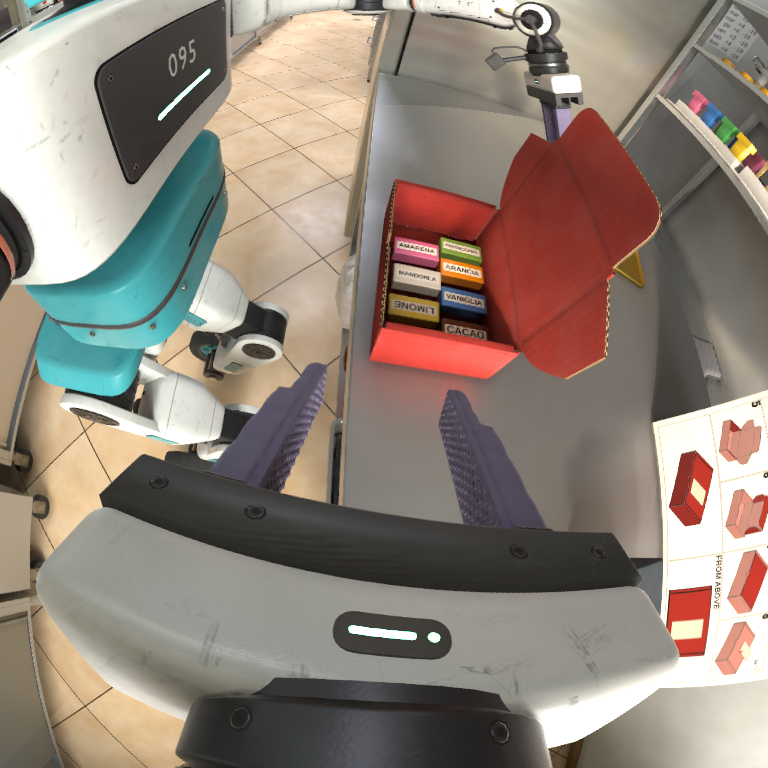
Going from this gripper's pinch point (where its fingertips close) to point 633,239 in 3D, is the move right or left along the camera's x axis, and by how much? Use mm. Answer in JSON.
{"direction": "right", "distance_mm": 179}

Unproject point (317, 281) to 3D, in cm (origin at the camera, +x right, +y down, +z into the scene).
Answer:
(-26.8, -41.3, 137.7)

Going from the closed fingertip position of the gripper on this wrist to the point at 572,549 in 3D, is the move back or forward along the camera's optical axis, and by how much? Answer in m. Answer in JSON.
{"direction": "back", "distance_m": 0.136}

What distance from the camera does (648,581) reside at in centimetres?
26.8

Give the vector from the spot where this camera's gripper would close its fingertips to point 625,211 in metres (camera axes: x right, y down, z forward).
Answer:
(0.182, -0.137, -0.005)

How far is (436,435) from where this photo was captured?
35.9cm

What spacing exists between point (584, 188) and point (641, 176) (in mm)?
70

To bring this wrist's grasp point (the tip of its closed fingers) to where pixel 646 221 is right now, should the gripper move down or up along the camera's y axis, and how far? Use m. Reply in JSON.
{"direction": "up", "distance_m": 0.121}

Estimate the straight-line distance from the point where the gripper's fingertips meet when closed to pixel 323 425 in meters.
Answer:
1.01

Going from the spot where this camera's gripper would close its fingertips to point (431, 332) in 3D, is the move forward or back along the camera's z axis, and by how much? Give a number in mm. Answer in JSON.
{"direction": "forward", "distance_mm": 108}

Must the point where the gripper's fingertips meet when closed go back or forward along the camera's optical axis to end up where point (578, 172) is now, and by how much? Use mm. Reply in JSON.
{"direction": "forward", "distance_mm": 47}

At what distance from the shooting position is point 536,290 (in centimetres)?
31.5

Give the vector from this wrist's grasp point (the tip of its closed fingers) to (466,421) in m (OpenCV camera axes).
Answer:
(0.039, 0.011, -0.043)

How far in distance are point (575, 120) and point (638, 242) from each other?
17.8 centimetres

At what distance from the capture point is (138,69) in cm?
12.0

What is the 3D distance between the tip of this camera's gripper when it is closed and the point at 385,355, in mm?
151

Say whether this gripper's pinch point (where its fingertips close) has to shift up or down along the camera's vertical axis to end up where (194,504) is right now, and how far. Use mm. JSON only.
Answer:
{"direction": "down", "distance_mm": 18}

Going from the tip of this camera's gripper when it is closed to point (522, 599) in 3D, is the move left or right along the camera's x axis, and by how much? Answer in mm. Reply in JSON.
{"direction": "right", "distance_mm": 26}

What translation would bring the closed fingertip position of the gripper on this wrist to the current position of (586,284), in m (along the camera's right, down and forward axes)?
(0.162, -0.087, 0.038)

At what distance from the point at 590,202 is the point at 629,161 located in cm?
5.4
